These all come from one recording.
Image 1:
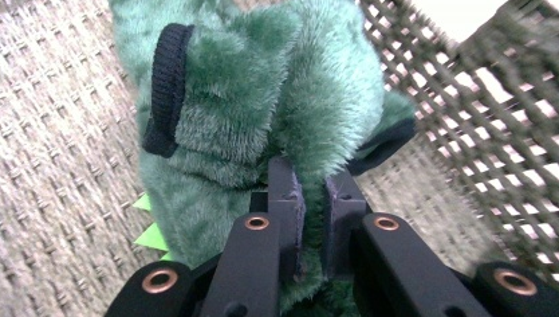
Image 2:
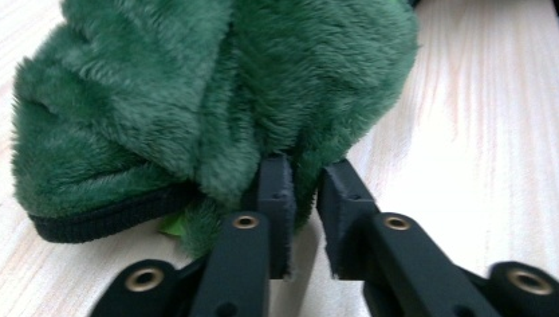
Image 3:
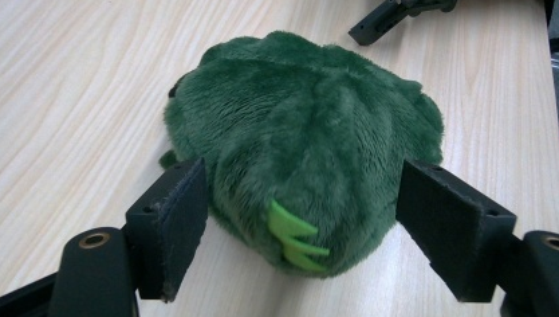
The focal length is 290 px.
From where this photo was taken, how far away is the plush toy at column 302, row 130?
The distance from the camera to the plush toy at column 302, row 130 is 12.9cm.
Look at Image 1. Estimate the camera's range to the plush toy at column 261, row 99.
The camera sees the plush toy at column 261, row 99 at a depth of 9.5cm.
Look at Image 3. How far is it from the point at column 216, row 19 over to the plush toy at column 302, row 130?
Straight-line distance, the point at column 216, row 19 to the plush toy at column 302, row 130: 18.2cm.
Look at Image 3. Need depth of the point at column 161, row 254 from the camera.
The estimated depth of the point at column 161, row 254 from the camera is 6.8cm.
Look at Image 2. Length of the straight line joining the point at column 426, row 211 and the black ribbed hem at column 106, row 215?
The straight-line distance between the point at column 426, row 211 and the black ribbed hem at column 106, row 215 is 11.7cm.
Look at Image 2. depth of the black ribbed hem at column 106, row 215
The estimated depth of the black ribbed hem at column 106, row 215 from the camera is 8.0cm.
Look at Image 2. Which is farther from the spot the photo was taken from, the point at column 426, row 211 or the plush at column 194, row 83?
Of the point at column 426, row 211 and the plush at column 194, row 83, the one farther from the camera is the point at column 426, row 211.
